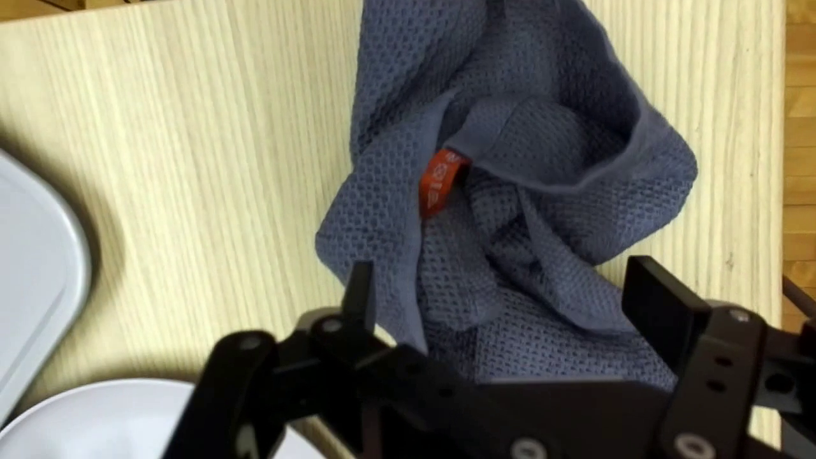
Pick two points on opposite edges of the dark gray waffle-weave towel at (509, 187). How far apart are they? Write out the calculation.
True size ≈ 15.9 cm
Edge pixels: (353, 170), (680, 207)
Size in the image = √((680 - 353)² + (207 - 170)²) = 329 px
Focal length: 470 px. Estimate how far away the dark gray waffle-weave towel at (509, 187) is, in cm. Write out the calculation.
Distance from the camera = focal length × true size / size in the image = 470 × 15.9 / 329 = 22.7 cm
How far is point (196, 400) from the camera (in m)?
0.087
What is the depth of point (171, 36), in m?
0.248
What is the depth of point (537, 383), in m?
0.093
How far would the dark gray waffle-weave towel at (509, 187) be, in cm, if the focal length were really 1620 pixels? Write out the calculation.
Distance from the camera = focal length × true size / size in the image = 1620 × 15.9 / 329 = 78.3 cm
